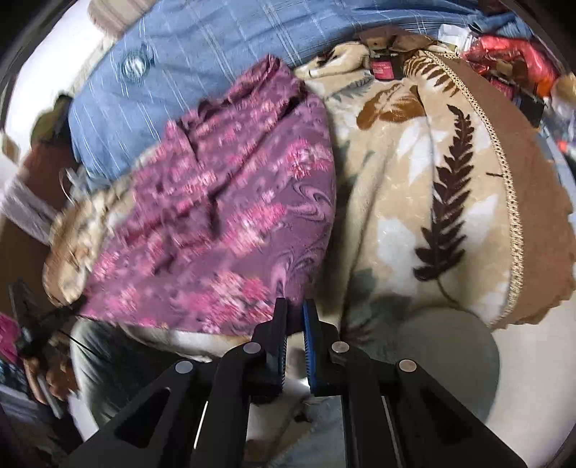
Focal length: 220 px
Looking through the camera, the gathered ridge at pixel [266, 79] is about 358 mm away.
Point [423, 142] sits 201 mm from the camera.
Point [402, 303] appears at a camera distance of 185 mm.
When point [131, 116] and point [331, 278] are compared by camera distance, the farther is point [131, 116].
The distance from the gathered ridge at pixel [266, 79] to point [423, 142] is 339 mm.
In this image, the depth of point [367, 121] is roughly 248 mm.
The estimated depth of point [344, 253] from the camera is 208 mm.
